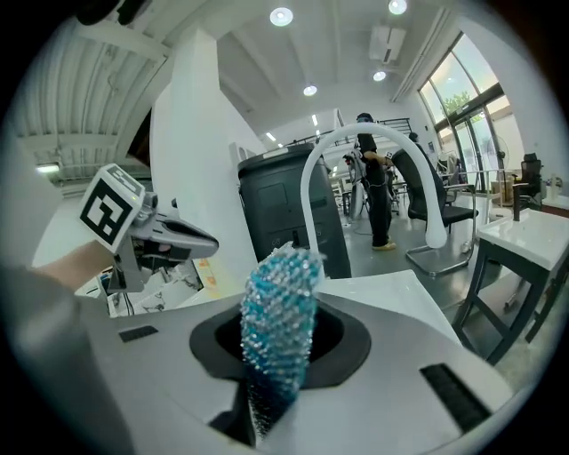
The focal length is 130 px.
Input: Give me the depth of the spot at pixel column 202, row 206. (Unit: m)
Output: ~0.480m
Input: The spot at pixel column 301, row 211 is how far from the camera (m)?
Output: ~0.712m
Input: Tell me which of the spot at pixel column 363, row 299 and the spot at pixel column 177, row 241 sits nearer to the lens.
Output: the spot at pixel column 177, row 241
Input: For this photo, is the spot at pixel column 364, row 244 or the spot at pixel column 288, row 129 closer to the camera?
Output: the spot at pixel column 364, row 244
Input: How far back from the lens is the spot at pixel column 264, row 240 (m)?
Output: ~0.764m
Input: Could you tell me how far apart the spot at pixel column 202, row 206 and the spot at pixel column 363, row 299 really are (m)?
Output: ~0.601m
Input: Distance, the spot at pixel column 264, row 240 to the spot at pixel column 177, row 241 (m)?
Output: ~0.631m
